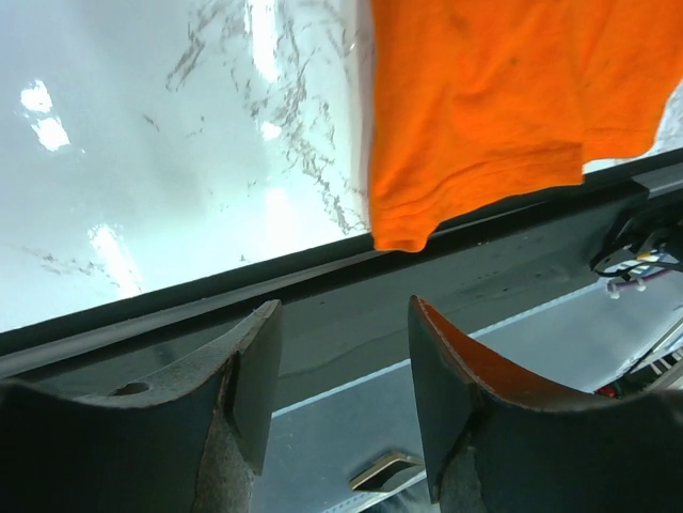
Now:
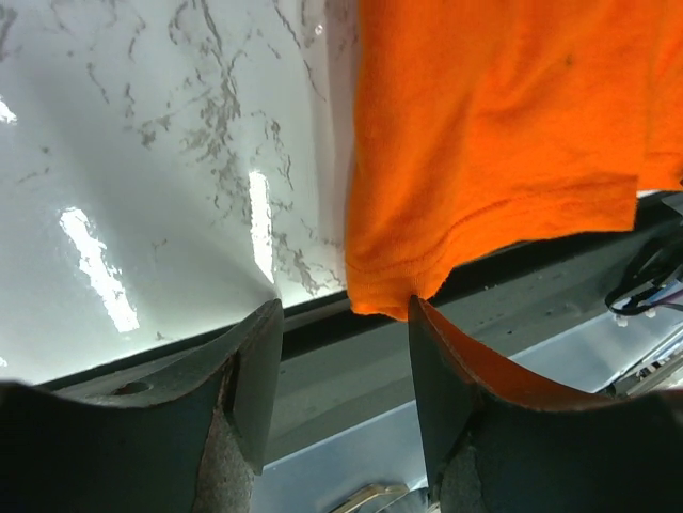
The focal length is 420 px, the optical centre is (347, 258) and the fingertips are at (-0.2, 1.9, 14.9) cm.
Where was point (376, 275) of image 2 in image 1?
[391, 213]
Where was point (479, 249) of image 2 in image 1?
[467, 201]
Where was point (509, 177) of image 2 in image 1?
[483, 144]
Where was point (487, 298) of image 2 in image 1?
[481, 254]
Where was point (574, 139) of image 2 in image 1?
[527, 115]
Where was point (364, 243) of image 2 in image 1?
[381, 188]
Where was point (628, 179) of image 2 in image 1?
[574, 145]
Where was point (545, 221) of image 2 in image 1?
[515, 179]
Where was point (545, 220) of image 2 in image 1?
[515, 178]
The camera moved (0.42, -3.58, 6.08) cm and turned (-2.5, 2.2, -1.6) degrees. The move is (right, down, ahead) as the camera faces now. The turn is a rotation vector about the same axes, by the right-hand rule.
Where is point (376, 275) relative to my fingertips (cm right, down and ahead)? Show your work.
In image 1: (391, 213)
Lens distortion: small
Corrected for the turn = (391, 213) rotated by (2.5, -2.2, 1.6) degrees = (376, 196)
Parallax in y = 196 − 275 = -79 px
Pixels from centre = 196 − 258 = -62 px
Depth = (focal length × move down − pixels from centre × move ahead) ÷ parallax = (420 × (-3.58) − (-62) × 6.08) ÷ (-79) = (-1503.6 − (-376.96)) ÷ (-79) = -1126.64 ÷ (-79) = 14.3 cm
Right of the camera = (x − centre x) × depth ÷ focal length = (376 − 347) × 14.3 ÷ 420 = 1.0 cm
Down from the camera = (y − centre y) × depth ÷ focal length = (275 − 258) × 14.3 ÷ 420 = 0.6 cm
Offset = (right, down, depth) − fingertips = (1.0, 0.6, 14.3) − (-0.2, 1.9, 14.9) = (1.2, -1.3, -0.6) cm
Between the fingers? maybe
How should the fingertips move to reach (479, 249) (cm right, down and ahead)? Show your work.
In image 1: (467, 201)
Lens distortion: small
Corrected for the turn = (467, 201) rotated by (2.5, -2.2, 1.6) degrees = (452, 186)
Parallax in y = 186 − 249 = -63 px
Pixels from centre = 186 − 258 = -72 px
Depth = (focal length × move down − pixels from centre × move ahead) ÷ parallax = (420 × (-3.58) − (-72) × 6.08) ÷ (-63) = (-1503.6 − (-437.76)) ÷ (-63) = -1065.84 ÷ (-63) = 16.9 cm
Right of the camera = (x − centre x) × depth ÷ focal length = (479 − 347) × 16.9 ÷ 420 = 5.3 cm
Down from the camera = (y − centre y) × depth ÷ focal length = (249 − 258) × 16.9 ÷ 420 = -0.4 cm
Offset = (right, down, depth) − fingertips = (5.3, -0.4, 16.9) − (-0.2, 1.9, 14.9) = (5.5, -2.3, 2.0) cm
Between the fingers? no
